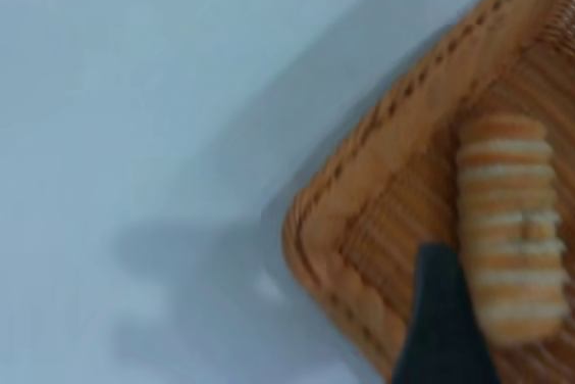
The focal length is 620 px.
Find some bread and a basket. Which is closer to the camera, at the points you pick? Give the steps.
Bread: at (511, 246), depth ≈ 38.0 cm
Basket: at (554, 49), depth ≈ 45.6 cm
Comparison: 38.0 < 45.6
Answer: bread
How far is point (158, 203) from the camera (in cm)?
41.0
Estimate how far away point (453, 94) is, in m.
0.415
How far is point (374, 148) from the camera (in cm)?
36.4
